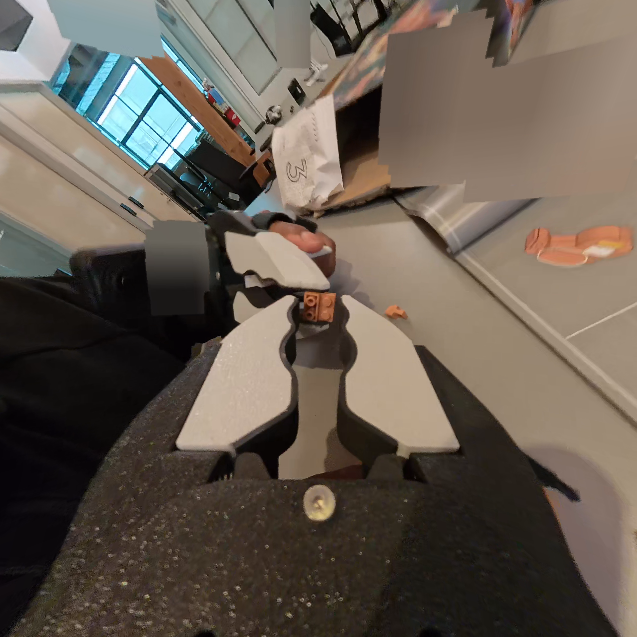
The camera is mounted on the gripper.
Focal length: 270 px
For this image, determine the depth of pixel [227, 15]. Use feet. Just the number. 15.4
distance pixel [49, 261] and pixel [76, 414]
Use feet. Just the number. 9.0
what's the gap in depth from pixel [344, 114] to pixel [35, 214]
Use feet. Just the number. 5.3
